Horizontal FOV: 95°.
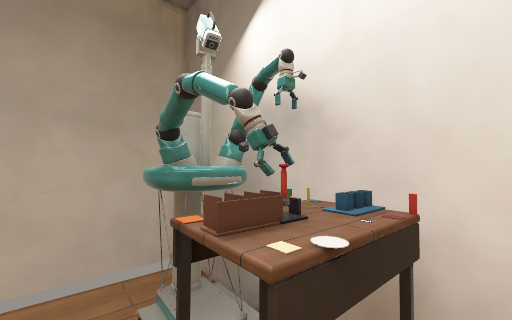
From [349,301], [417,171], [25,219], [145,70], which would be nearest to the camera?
[349,301]

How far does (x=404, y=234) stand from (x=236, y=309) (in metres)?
0.931

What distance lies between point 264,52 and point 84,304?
2061mm

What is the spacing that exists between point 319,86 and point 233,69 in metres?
0.846

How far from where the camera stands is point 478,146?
706 mm

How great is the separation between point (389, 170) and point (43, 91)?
2.368 m

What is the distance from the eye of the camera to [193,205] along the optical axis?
1362mm

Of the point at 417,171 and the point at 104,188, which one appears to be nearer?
the point at 417,171

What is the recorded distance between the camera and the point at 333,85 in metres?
1.098

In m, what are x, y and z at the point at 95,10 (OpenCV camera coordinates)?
(-1.368, -1.275, 1.991)

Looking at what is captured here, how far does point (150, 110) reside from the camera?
225.4cm

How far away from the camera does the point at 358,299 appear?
1.493 ft

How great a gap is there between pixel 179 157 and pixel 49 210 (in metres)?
1.468

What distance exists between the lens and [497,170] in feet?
2.209

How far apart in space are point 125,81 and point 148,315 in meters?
1.880

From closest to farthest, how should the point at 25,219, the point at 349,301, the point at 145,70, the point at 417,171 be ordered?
the point at 349,301, the point at 417,171, the point at 25,219, the point at 145,70

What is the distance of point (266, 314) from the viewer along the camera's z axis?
339mm

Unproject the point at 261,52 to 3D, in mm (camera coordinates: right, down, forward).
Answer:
(36, -698, 1517)

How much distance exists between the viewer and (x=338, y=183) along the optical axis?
1.066 metres

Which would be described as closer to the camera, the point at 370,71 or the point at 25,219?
the point at 370,71

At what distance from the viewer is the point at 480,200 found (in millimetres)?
700

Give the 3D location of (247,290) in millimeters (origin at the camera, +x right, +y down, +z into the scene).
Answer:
(-57, 881, 1576)

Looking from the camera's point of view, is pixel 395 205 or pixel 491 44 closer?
pixel 491 44
